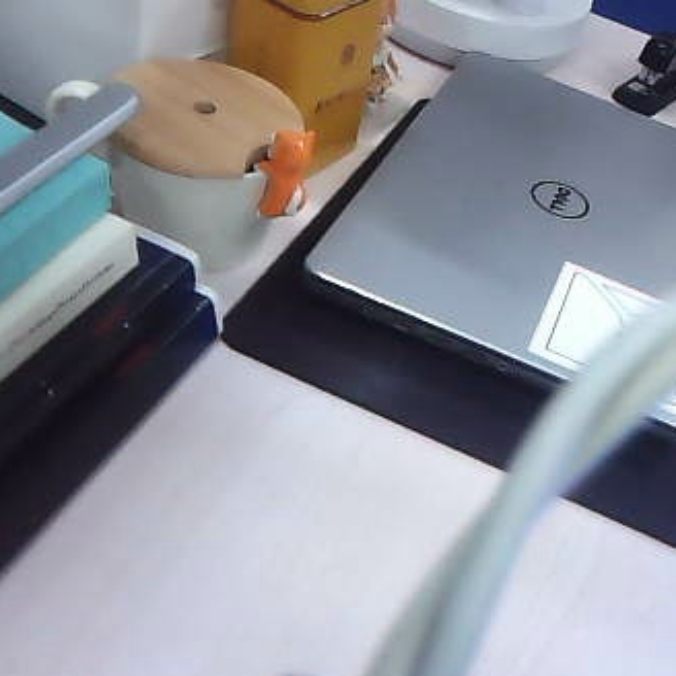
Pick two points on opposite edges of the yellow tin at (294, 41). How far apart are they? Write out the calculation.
Real size: about 8.8 cm
Edge pixels: (229, 32), (372, 52)
Apparent size = sqrt((372 - 229)^2 + (52 - 32)^2) = 144 px
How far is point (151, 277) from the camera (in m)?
0.43
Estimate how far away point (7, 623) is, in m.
0.35
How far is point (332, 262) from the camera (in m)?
0.51
